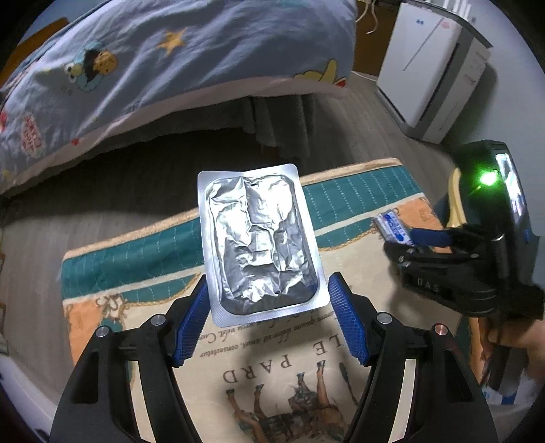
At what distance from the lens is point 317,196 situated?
230 mm

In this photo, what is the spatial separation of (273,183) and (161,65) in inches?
11.57

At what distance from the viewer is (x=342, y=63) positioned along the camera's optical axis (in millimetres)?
218

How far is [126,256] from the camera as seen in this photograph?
7.04 inches

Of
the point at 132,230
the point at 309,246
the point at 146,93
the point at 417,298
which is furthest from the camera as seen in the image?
the point at 132,230

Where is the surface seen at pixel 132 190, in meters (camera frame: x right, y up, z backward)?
(-0.402, 0.100, -0.498)

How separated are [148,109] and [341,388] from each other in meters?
0.46

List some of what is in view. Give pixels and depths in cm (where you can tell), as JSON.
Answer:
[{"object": "silver foil blister pack", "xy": [257, 242], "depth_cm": 11.2}, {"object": "white appliance", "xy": [433, 68]}, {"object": "wrapper", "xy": [393, 230], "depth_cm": 20.9}, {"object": "cartoon duvet", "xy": [153, 61]}]

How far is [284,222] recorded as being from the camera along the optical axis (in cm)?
11.9

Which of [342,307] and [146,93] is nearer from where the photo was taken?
[342,307]

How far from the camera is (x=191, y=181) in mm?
515

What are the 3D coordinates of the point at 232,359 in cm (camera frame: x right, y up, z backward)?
(-3.6, -11.9, -15.7)

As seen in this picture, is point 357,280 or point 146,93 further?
point 146,93

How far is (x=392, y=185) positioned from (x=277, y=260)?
216 millimetres

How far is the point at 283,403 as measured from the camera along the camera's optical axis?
13.9cm

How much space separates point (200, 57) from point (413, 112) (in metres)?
0.78

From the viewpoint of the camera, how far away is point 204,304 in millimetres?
93

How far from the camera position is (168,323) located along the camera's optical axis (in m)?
0.07
